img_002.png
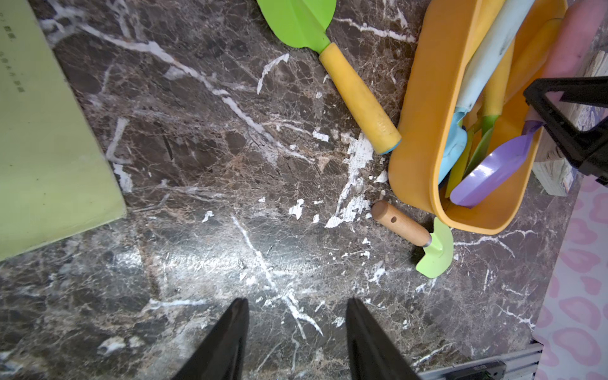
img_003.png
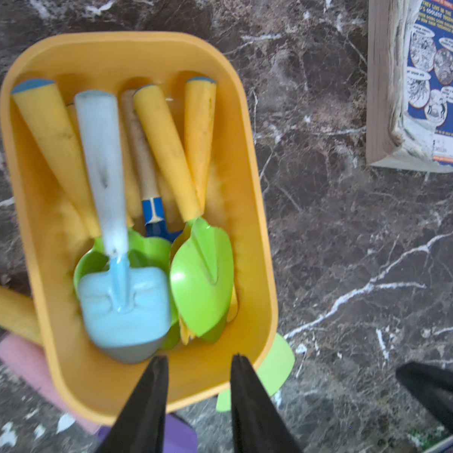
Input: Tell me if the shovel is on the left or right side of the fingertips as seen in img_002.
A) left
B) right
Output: B)
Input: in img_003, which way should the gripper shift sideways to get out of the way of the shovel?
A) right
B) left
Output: A)
